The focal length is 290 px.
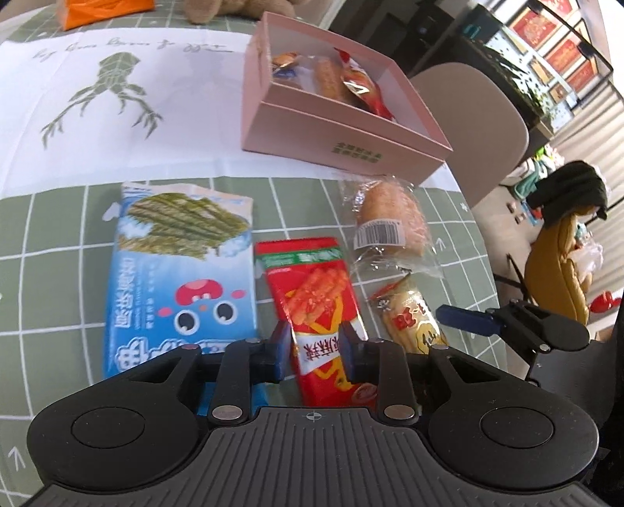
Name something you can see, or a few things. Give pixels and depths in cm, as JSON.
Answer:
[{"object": "blue seaweed pack", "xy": [183, 273], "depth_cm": 15.0}]

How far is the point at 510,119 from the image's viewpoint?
1.898 feet

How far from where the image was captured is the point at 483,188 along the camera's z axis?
0.650 m

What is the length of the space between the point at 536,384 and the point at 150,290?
227 millimetres

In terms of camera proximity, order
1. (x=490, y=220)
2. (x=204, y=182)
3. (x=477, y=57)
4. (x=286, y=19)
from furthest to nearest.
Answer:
(x=490, y=220) > (x=477, y=57) > (x=286, y=19) > (x=204, y=182)

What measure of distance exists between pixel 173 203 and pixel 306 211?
10.3cm

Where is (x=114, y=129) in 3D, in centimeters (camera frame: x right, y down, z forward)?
(-16.1, -10.5, 18.1)

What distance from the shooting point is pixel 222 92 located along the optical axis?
0.251 metres

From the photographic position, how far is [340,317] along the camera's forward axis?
0.609 feet

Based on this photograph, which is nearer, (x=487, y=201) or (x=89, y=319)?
(x=89, y=319)

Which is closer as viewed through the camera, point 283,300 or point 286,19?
point 283,300

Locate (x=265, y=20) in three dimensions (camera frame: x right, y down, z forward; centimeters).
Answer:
(-5.1, -25.8, 23.7)

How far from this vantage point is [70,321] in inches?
4.70

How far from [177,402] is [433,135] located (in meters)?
0.326

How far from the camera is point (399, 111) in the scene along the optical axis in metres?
0.330

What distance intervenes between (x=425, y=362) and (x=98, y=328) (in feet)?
0.531

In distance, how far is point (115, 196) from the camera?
162 mm

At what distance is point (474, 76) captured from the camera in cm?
61.1
